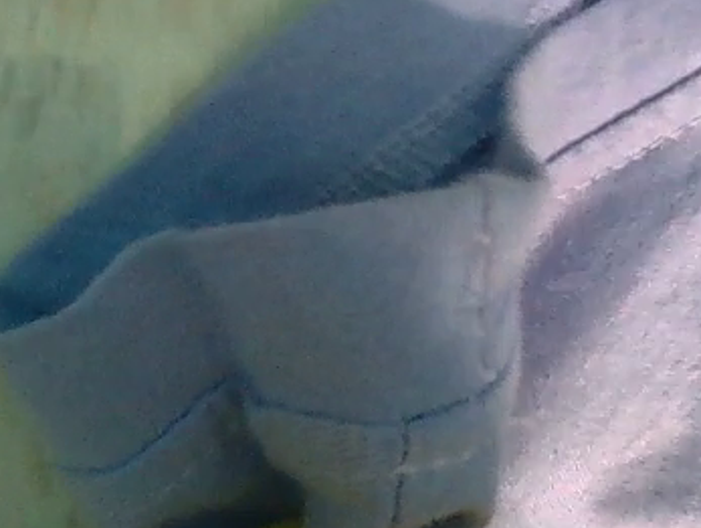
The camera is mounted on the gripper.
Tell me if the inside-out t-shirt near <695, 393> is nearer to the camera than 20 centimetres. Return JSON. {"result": true}
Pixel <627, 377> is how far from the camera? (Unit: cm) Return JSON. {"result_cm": 10.8}
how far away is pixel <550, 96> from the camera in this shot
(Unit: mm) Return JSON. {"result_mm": 94}
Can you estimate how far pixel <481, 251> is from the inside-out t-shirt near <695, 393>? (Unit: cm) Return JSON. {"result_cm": 6.2}
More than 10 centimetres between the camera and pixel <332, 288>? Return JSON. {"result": false}
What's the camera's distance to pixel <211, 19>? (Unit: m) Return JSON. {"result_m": 0.087}
